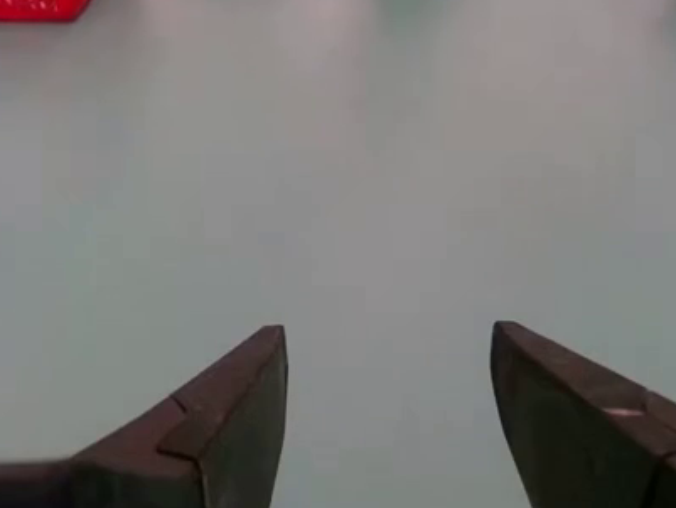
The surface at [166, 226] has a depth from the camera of 9.5 inches.
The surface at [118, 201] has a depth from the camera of 10.0 inches.
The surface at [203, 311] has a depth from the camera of 8.3 inches.
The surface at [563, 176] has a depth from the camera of 10.6 inches.
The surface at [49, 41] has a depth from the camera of 14.3 inches.
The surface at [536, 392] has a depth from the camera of 3.4 inches.
